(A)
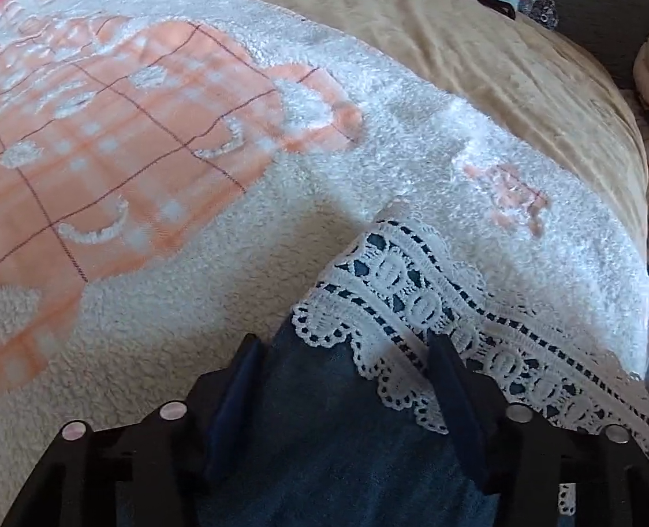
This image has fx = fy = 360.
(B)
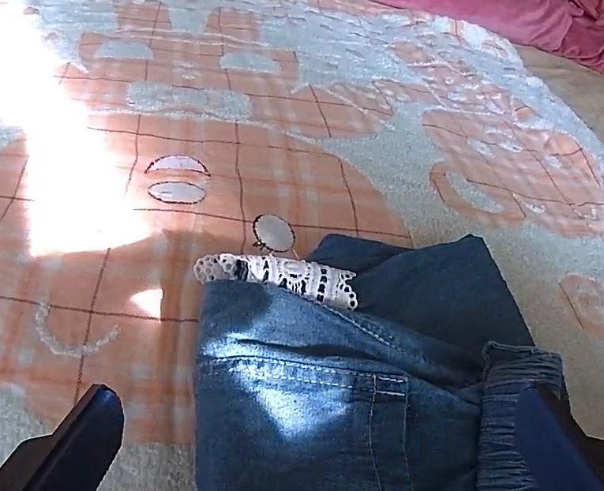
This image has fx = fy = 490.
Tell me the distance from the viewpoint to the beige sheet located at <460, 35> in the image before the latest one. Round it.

Close to 0.33 metres.

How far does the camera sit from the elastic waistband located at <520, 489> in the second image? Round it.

Estimated at 0.15 metres.

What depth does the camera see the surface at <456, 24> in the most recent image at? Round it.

It's 0.69 metres away.

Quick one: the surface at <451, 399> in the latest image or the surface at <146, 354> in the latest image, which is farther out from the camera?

The surface at <146, 354> in the latest image is further away.

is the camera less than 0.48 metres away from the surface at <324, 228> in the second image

Yes.

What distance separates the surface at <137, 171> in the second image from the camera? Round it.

0.31 metres or so.

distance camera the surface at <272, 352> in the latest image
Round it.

I'd estimate 0.18 metres.

